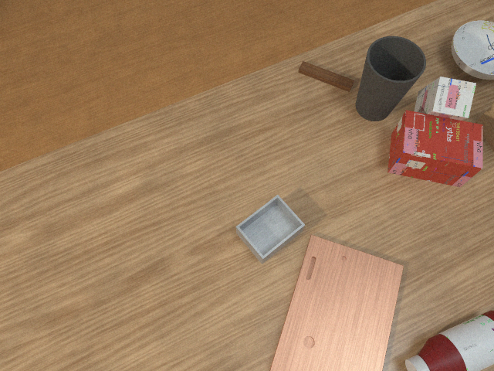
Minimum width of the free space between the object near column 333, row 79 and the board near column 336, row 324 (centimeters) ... 24.6 centimetres
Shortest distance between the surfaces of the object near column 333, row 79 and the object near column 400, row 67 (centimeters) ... 1.5 centimetres
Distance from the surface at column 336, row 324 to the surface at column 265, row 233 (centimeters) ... 14.3 centimetres
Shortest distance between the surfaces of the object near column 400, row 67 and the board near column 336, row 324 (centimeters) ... 20.3 centimetres
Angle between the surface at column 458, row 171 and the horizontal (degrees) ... 90 deg
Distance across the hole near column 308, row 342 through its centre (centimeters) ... 1.4 centimetres
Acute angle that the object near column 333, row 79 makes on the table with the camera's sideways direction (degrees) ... 25 deg
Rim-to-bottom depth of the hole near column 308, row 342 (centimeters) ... 0.5 centimetres
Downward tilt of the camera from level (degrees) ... 66 deg
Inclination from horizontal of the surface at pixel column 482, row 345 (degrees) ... 2 deg
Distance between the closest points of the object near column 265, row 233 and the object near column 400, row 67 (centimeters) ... 19.0 centimetres
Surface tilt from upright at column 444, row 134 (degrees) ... 90 deg
